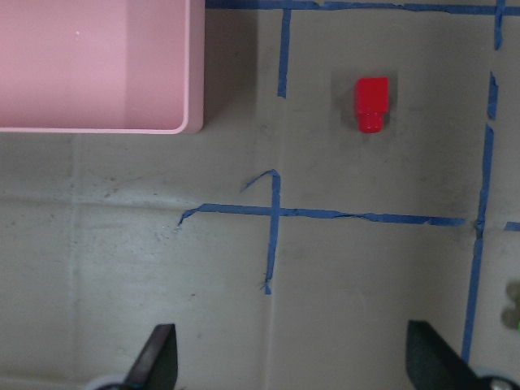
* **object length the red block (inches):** 2.2
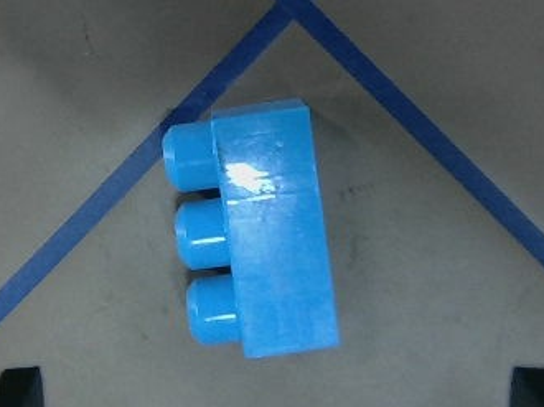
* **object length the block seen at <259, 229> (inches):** 3.7
